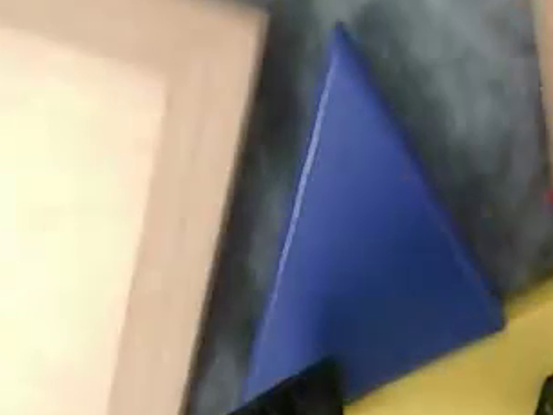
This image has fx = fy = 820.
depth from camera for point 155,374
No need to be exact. 12 cm
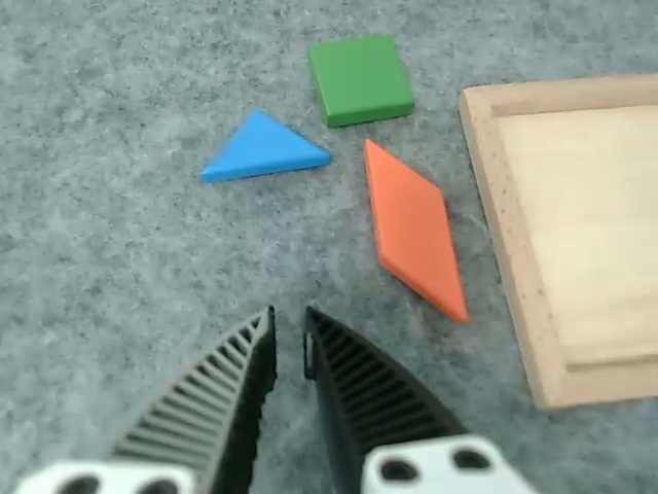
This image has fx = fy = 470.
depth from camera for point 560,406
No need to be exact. 14 cm
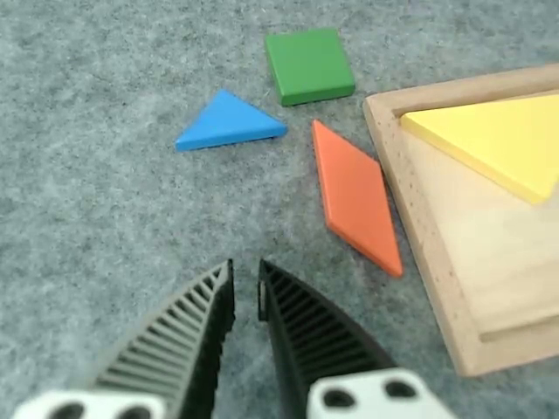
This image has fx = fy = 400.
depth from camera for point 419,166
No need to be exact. 16 cm
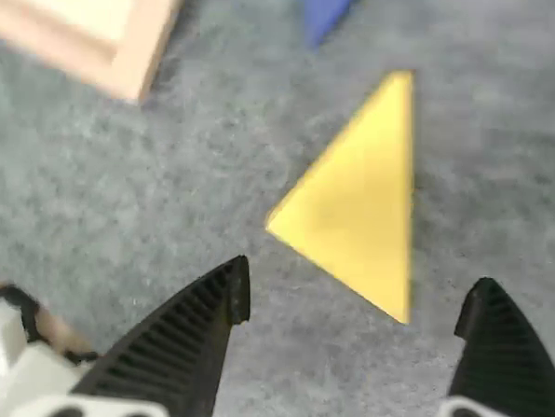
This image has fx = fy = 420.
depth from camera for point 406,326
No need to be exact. 19 cm
